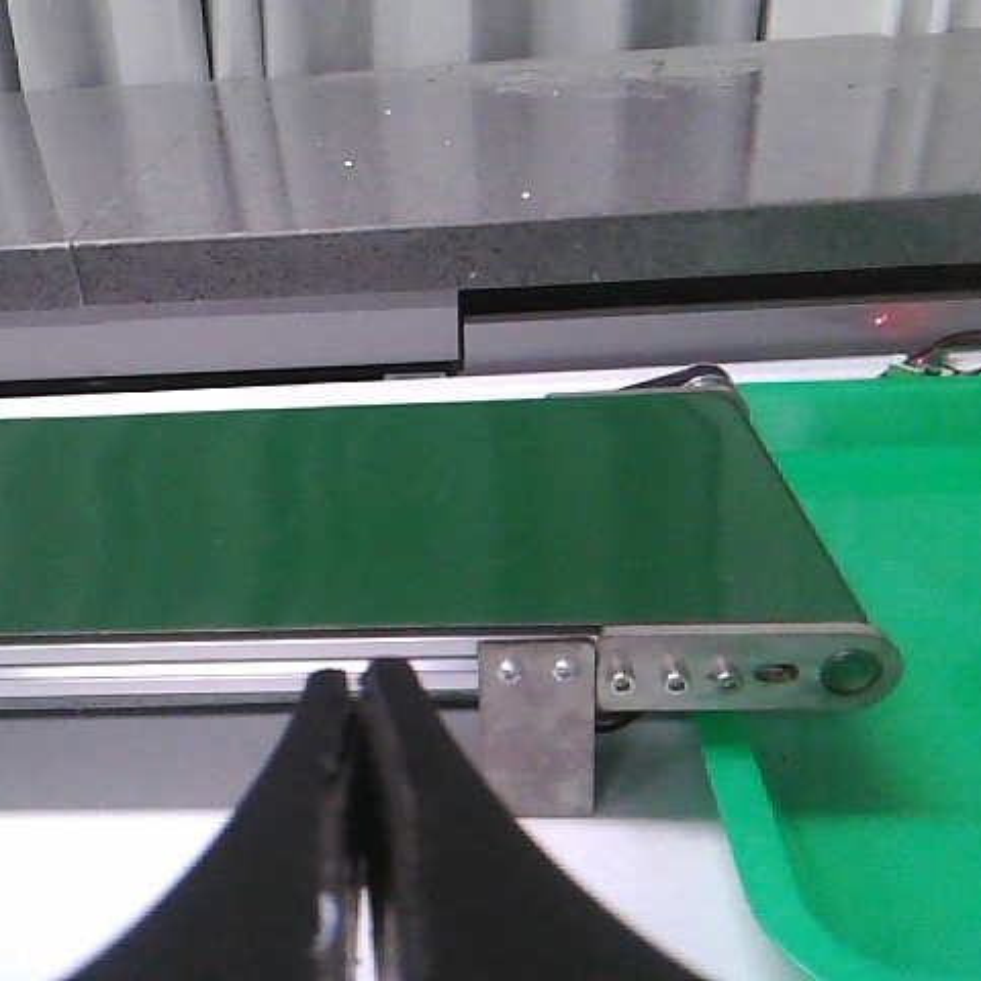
Input: What side-to-side motion aligns the claw with the green tray @ (x=869, y=818)?
Output: 15.2 cm right
Input: up/down in my cam frame to face the green tray @ (x=869, y=818)
Output: down
Input: remaining gripper advance to the green tray @ (x=869, y=818)?
Output: 15.3 cm
